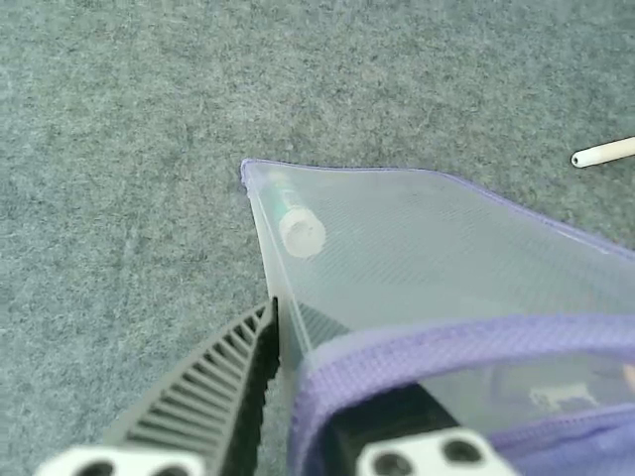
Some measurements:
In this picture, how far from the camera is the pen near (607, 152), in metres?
About 0.310 m.
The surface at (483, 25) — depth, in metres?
About 0.331 m.
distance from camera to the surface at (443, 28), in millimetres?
About 325 mm.
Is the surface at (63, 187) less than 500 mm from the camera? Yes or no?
Yes.
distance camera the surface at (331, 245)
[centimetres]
About 20.7 cm.
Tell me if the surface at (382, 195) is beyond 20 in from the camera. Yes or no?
No.
